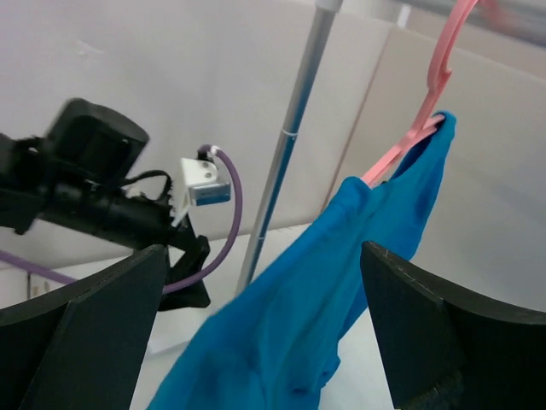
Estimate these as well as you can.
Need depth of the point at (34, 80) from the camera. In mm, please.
474 millimeters

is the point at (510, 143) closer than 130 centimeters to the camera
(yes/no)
yes

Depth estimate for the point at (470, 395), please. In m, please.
0.071 meters

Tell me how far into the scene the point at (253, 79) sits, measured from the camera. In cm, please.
63.3 centimeters

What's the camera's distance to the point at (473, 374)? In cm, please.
6.7 centimeters

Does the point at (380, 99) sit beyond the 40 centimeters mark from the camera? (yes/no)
yes

